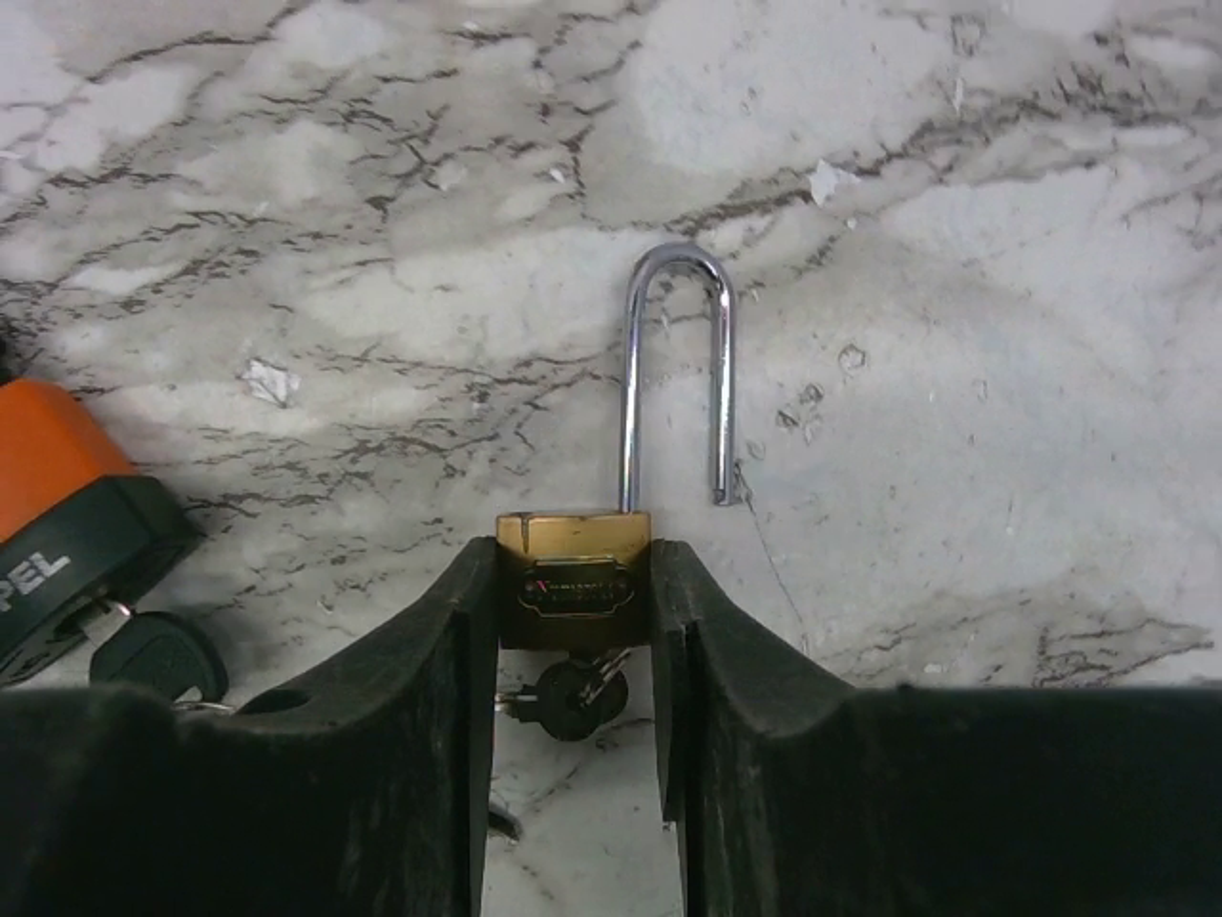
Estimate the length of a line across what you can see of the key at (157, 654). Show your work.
Actual size ~ 2.3 cm
Edge pixels: (105, 642), (225, 671)
Apparent size = sqrt((225 - 105)**2 + (671 - 642)**2) = 123 px
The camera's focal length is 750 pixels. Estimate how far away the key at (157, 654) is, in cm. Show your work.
Depth = focal length * actual size / apparent size = 750 * 2.3 / 123 = 14.0 cm
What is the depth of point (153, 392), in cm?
15.3
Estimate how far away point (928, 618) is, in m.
0.160
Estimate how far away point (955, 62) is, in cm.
15.7
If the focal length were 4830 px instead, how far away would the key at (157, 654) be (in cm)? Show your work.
Depth = focal length * actual size / apparent size = 4830 * 2.3 / 123 = 90.3 cm
